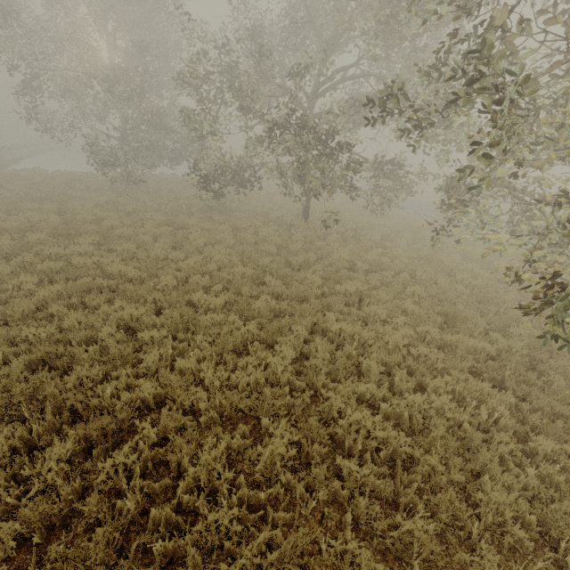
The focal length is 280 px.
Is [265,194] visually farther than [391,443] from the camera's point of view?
Yes

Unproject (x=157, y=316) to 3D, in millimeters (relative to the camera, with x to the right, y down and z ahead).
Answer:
(-3353, 829, 7477)

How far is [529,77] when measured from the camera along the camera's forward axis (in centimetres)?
379

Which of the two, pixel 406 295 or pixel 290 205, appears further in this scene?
pixel 290 205

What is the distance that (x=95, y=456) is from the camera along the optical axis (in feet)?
13.3

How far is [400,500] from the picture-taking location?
370 centimetres

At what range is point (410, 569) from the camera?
314 centimetres

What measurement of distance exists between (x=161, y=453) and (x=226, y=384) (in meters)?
1.68

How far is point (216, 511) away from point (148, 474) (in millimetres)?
1230

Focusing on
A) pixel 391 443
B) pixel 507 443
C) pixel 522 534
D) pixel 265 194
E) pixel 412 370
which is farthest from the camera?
pixel 265 194

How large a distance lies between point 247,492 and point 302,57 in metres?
17.3

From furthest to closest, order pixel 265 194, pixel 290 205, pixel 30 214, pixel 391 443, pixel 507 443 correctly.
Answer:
pixel 265 194 > pixel 290 205 > pixel 30 214 > pixel 507 443 > pixel 391 443

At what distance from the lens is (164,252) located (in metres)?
10.4

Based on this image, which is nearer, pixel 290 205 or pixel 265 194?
pixel 290 205

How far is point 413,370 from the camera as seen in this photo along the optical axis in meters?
6.34

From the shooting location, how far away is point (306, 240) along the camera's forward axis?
13.0 m

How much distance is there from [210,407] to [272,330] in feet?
7.35

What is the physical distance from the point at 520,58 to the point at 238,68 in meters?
11.8

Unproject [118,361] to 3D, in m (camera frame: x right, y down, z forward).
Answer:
(-3.12, 1.43, 5.36)

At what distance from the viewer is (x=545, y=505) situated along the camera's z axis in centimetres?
383

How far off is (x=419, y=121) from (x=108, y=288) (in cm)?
913

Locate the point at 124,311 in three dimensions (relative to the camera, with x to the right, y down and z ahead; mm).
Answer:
(-3708, 606, 6574)
